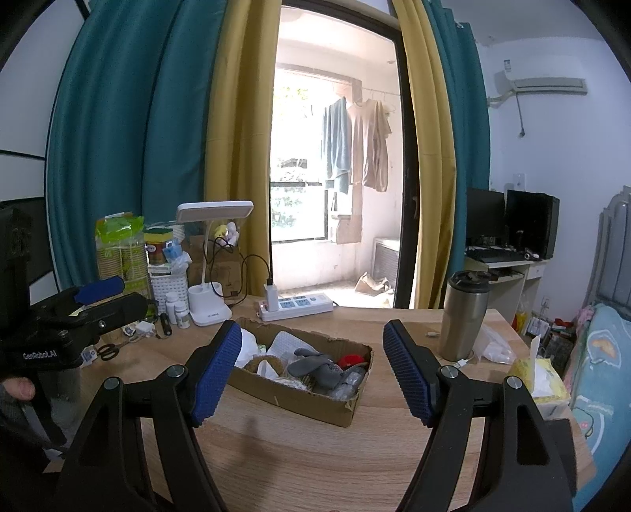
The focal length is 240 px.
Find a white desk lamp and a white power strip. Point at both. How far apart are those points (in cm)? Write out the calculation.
White desk lamp: pixel (209, 310), depth ≈ 57.6 cm
White power strip: pixel (303, 305), depth ≈ 61.3 cm
Offset in the image plane ≈ 24.3 cm
Depth offset = 61.3 - 57.6 = 3.7 cm
Straight-line distance = sqrt(offset in the image plane^2 + depth offset^2) = sqrt(24.3^2 + 3.7^2) = 24.6 cm
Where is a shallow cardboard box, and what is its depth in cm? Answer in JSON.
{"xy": [314, 406], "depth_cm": 27.7}
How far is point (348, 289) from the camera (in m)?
2.612
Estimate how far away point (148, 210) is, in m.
0.666
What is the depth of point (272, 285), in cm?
58.4
